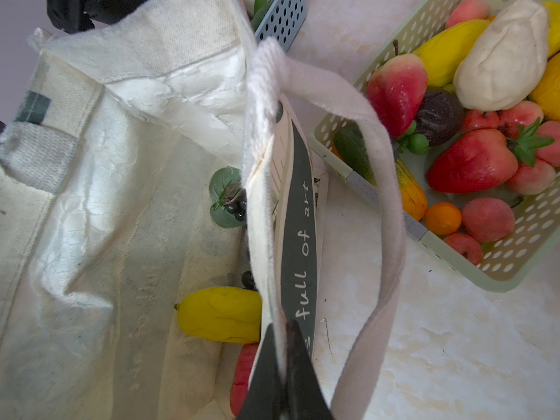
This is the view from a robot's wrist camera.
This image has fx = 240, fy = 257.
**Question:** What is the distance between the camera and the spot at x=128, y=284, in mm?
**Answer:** Somewhere near 220 mm.

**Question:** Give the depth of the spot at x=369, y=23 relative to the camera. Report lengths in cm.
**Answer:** Around 35.3 cm.

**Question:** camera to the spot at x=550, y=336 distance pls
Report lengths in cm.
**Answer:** Looks like 22.0 cm.

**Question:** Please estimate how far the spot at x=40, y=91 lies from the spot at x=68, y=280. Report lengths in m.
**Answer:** Estimated: 0.121 m.

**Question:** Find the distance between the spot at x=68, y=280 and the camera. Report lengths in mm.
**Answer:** Depth: 176 mm.

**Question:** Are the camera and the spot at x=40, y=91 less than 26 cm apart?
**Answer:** Yes

